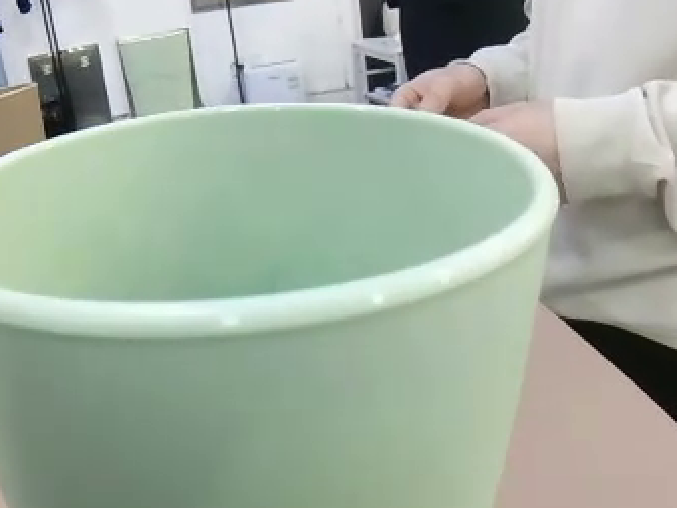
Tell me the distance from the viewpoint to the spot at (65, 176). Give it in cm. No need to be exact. Roughly 11 cm
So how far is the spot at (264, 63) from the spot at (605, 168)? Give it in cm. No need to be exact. Roughly 388 cm
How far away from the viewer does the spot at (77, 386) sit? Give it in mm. Roughly 59 mm
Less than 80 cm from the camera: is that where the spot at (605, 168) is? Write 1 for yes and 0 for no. 1
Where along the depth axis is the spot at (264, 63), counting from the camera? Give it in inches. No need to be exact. Roughly 163 in
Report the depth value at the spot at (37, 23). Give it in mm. Roughly 3775 mm
